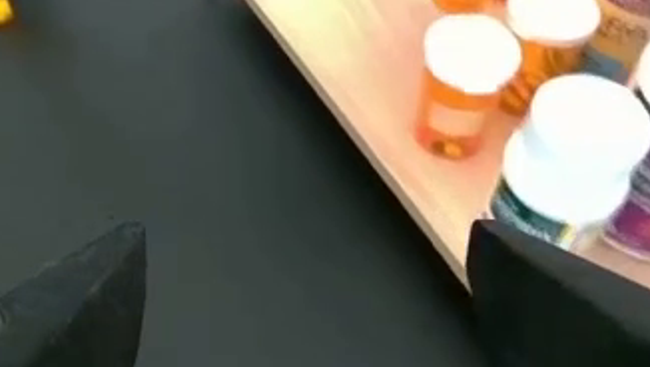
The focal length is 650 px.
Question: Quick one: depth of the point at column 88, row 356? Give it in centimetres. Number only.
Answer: 7.7

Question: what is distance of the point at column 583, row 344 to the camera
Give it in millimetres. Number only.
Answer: 81

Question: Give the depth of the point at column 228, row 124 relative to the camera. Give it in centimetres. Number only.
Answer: 43.2

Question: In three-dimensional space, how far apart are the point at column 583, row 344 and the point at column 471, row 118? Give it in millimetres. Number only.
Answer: 261

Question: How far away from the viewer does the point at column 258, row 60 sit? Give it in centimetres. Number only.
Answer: 46.7

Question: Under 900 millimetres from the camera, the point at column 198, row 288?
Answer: yes

